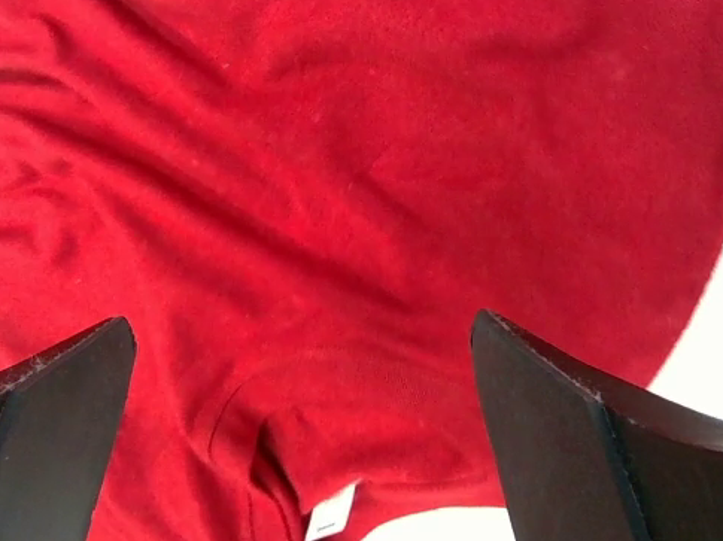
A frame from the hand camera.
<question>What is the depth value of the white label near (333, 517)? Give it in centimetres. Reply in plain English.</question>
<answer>Close to 25.0 cm.</answer>
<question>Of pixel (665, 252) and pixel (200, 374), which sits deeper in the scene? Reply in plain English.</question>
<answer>The farther one is pixel (200, 374).</answer>
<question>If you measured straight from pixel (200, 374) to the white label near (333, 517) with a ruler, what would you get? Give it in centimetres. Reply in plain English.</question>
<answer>Roughly 8.2 cm in a straight line.</answer>
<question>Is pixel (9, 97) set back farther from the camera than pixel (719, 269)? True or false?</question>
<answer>True</answer>
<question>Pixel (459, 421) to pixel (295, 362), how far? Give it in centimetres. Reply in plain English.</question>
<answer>~6.7 cm</answer>
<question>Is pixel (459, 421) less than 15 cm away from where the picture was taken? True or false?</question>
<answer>False</answer>
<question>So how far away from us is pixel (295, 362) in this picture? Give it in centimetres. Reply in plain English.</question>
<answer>Roughly 23.9 cm from the viewpoint.</answer>
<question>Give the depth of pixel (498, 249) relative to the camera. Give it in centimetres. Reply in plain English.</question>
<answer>Its depth is about 19.5 cm.</answer>
